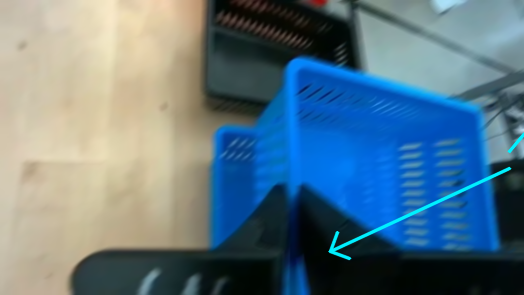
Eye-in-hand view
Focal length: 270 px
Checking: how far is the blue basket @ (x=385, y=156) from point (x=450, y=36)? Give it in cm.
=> 291.8 cm
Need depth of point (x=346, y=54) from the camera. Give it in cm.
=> 27.2 cm
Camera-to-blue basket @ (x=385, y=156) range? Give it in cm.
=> 19.9 cm
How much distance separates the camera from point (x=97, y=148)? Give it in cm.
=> 18.9 cm
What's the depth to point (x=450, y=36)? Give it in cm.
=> 240.1 cm
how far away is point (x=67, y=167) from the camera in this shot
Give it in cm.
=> 17.8 cm
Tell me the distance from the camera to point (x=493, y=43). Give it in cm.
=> 283.1 cm
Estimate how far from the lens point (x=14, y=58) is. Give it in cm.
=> 18.0 cm
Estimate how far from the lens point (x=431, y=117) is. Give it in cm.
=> 16.7 cm
